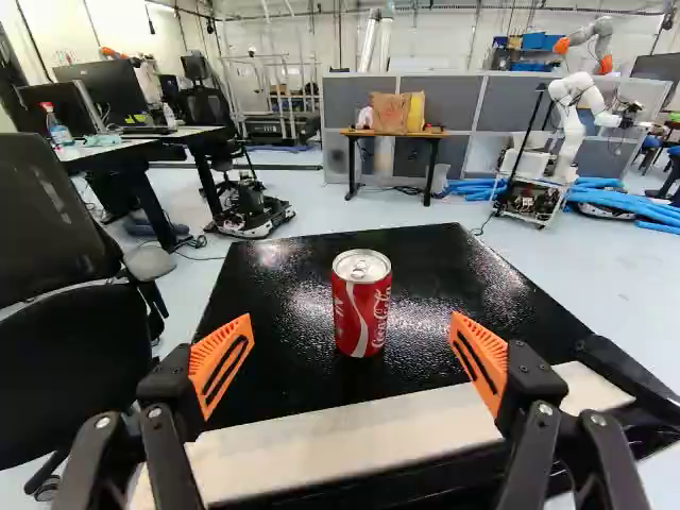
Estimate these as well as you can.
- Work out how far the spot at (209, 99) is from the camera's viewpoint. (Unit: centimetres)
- I'd estimate 210 centimetres.
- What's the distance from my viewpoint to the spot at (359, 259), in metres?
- 0.24 metres.
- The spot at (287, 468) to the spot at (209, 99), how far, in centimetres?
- I get 270 centimetres.
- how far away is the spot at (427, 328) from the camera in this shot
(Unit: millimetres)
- I'd estimate 302 millimetres.
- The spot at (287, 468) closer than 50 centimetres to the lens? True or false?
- true
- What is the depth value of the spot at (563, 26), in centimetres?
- Depth: 612 centimetres.
